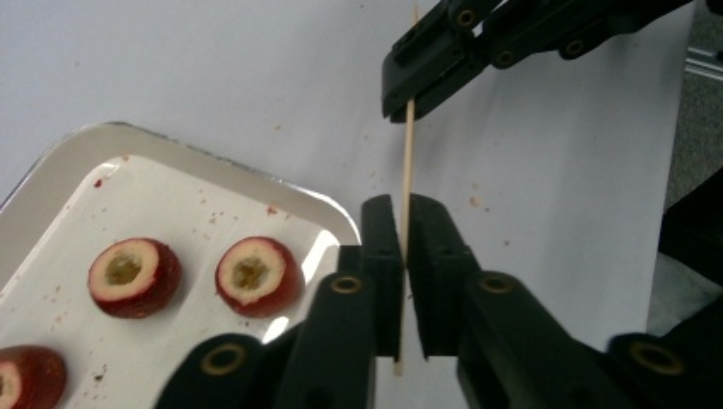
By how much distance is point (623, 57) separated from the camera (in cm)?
19.7

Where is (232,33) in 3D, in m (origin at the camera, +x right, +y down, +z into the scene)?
(-0.073, -0.097, 0.209)

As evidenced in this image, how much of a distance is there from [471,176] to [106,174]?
0.173 meters

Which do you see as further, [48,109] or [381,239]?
[48,109]

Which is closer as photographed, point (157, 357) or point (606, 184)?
point (157, 357)

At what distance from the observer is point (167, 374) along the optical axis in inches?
5.64

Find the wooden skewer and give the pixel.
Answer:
(406,161)

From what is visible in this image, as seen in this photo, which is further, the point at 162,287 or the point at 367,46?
the point at 367,46

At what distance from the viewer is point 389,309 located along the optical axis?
0.071 m

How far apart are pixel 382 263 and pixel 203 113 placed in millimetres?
158

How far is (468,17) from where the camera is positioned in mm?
123

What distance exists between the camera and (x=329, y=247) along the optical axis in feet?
0.525

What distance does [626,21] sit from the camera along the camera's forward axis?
0.389 feet

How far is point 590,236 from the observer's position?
0.534 ft

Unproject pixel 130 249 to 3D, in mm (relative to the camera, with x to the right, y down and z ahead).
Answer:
(-90, 17, 142)

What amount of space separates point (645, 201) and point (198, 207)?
0.669ft

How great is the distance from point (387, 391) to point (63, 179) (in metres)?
0.169

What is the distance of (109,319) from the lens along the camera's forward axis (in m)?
0.151
